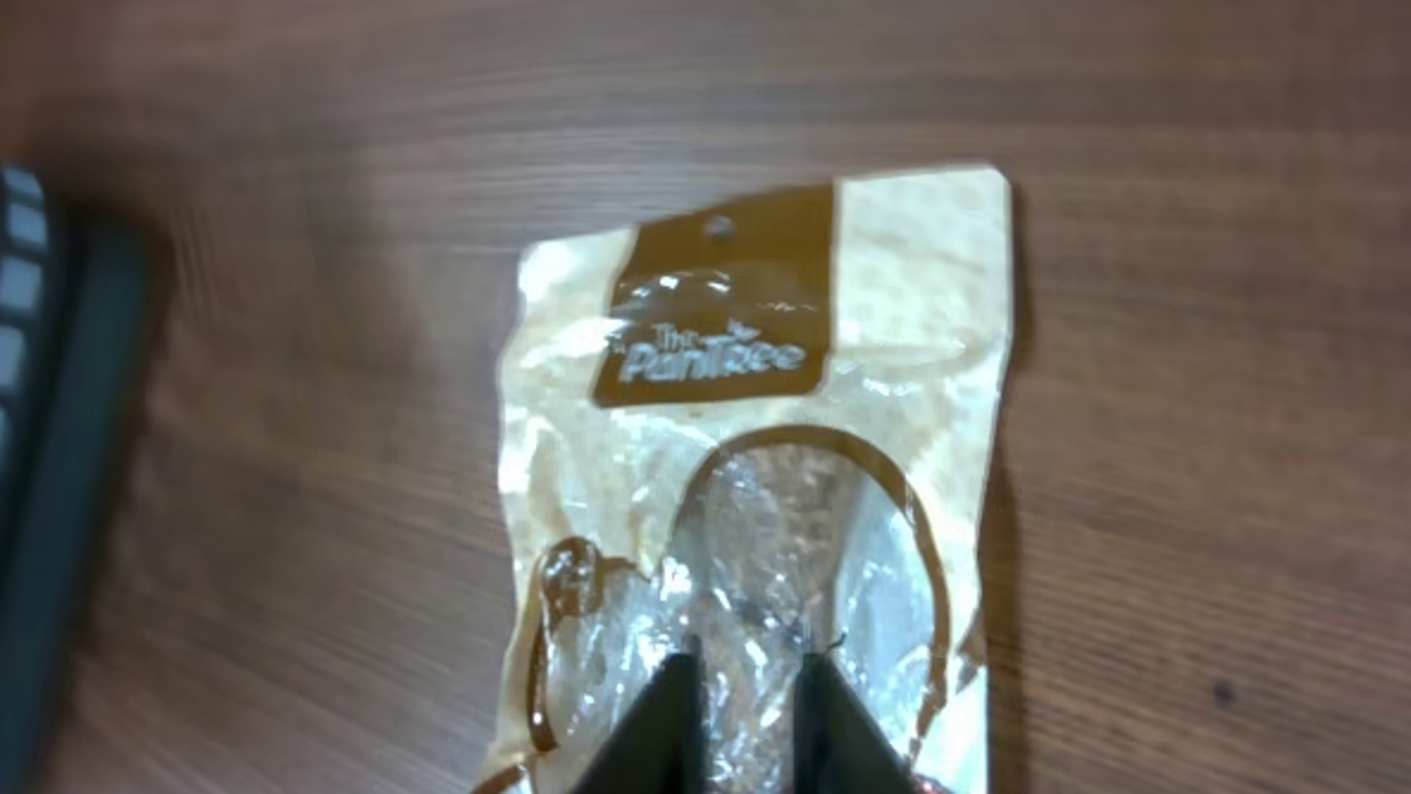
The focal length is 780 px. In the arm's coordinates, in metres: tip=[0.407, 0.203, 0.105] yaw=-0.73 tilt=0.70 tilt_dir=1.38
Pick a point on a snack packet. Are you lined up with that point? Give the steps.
Snack packet: at (759, 351)
Spot straight below the gripper: (921, 608)
Gap right in the image ≈ -0.044 m
Gap up in the image ≈ 0.070 m
Image right, in the arm's axes = (cos(yaw), sin(yaw)) = (cos(-0.73), sin(-0.73)) = (0.745, -0.667)
Image up, in the arm's axes = (-sin(yaw), cos(yaw)) = (0.667, 0.745)
Move = gap right * image right + gap up * image up = -0.044 * (0.745, -0.667) + 0.070 * (0.667, 0.745) = (0.014, 0.081) m
Target = tip + move = (0.407, 0.203) + (0.014, 0.081) = (0.421, 0.284) m
Distance to move = sqrt(0.014^2 + 0.081^2) = 0.082 m
Lined up (within 0.02 m)? 0.082 >= 0.02, so no
